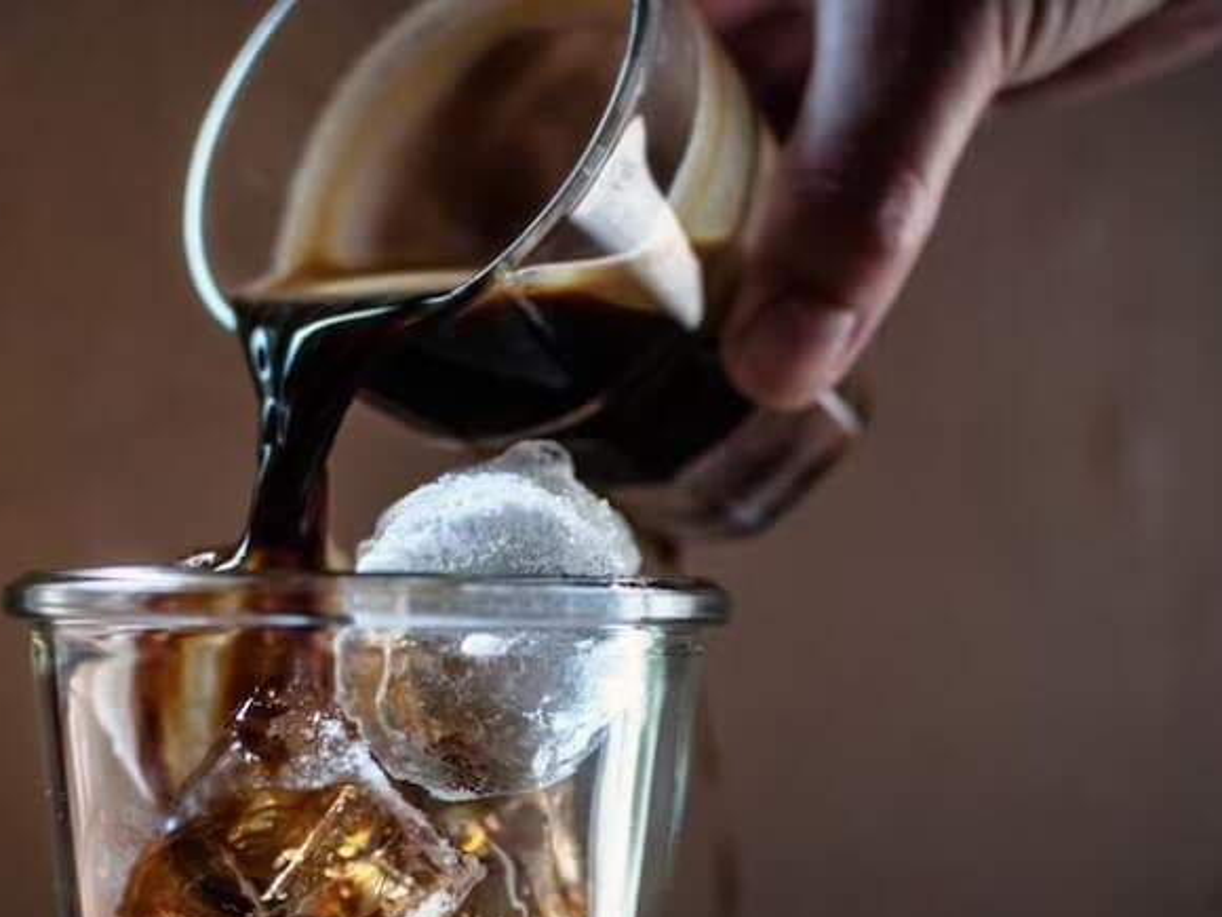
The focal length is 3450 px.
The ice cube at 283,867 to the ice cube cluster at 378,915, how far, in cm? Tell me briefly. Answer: 1.3 cm or so.
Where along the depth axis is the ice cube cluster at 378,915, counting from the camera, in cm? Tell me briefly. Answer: Roughly 40.6 cm from the viewpoint.
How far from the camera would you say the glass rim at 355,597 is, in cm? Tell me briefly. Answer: Around 40.0 cm.
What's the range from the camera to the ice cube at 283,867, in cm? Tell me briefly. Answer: Approximately 40.7 cm.
